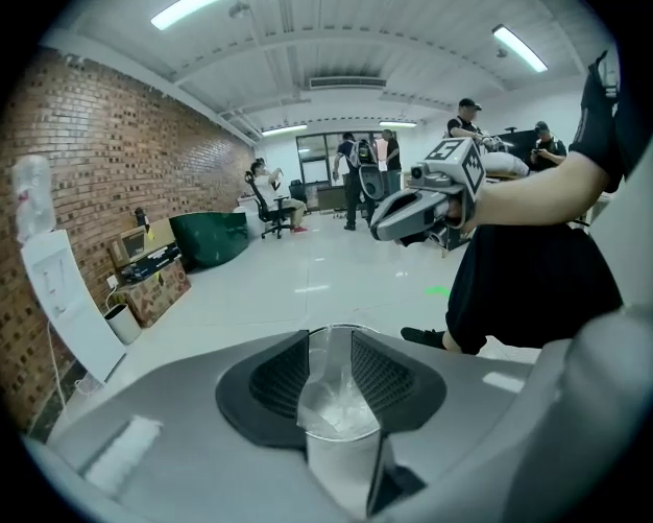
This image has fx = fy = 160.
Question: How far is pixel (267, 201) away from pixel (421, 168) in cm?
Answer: Approximately 254cm.

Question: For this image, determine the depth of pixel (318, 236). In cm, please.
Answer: Approximately 220cm.

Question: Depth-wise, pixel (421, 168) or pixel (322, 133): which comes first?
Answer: Pixel (421, 168).

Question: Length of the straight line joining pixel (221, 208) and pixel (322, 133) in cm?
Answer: Approximately 382cm.

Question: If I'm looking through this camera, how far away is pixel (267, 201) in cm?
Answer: Approximately 233cm.

